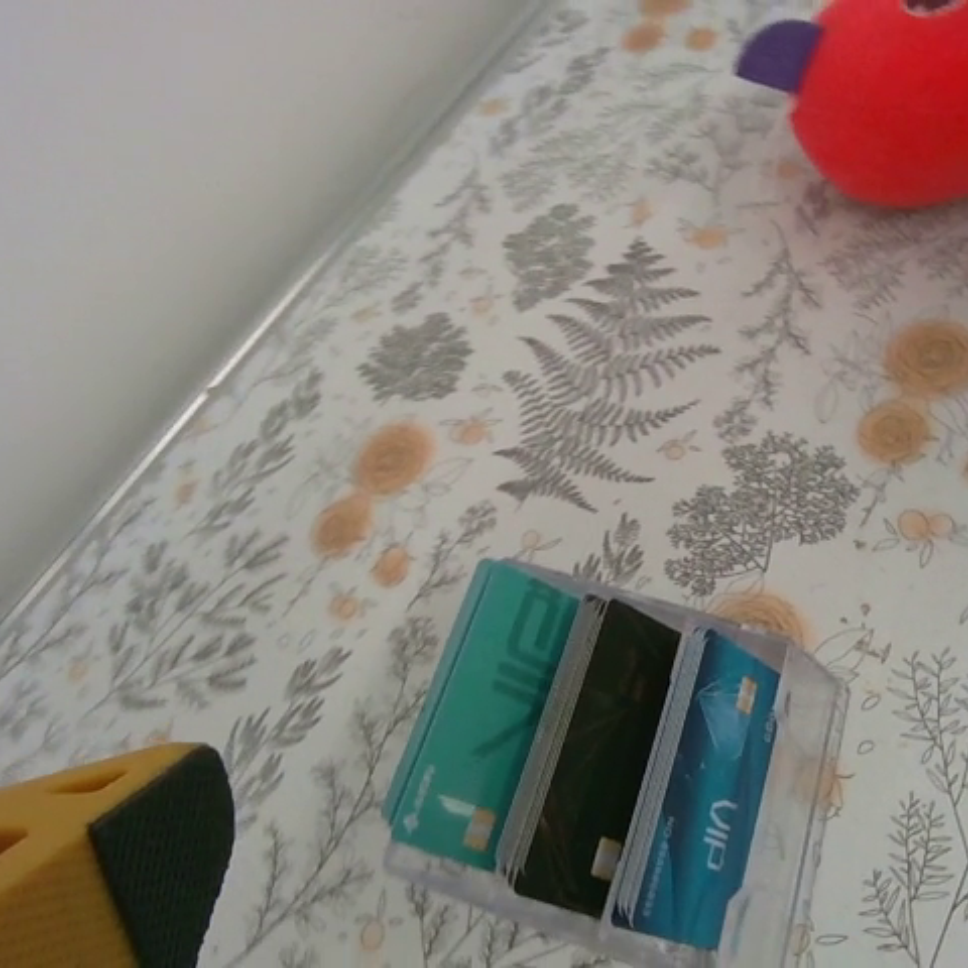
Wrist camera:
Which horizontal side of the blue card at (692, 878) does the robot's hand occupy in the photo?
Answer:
left
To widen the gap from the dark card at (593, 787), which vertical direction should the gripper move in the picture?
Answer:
up
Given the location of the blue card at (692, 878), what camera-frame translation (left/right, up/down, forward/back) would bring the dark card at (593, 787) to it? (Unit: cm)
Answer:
right by 2.9, down by 2.6, back by 0.3
